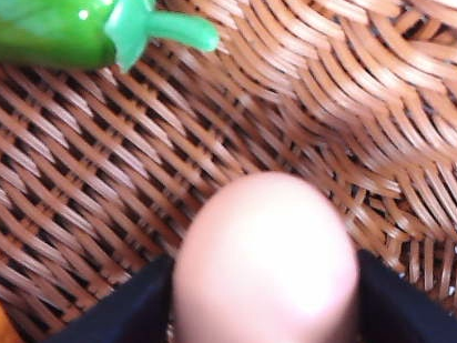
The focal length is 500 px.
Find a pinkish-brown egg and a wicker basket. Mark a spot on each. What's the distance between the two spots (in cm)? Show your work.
Pinkish-brown egg: at (267, 265), depth ≈ 9.9 cm
Wicker basket: at (375, 71), depth ≈ 11.3 cm
Difference across the image ≈ 4.7 cm
Depth difference = 11.3 - 9.9 = 1.4 cm
Straight-line distance = √(difference across the image² + depth difference²) = √(4.7² + 1.4²) = 4.9 cm
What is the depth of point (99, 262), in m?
0.138
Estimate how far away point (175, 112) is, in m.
0.141
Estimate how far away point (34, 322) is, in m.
0.136
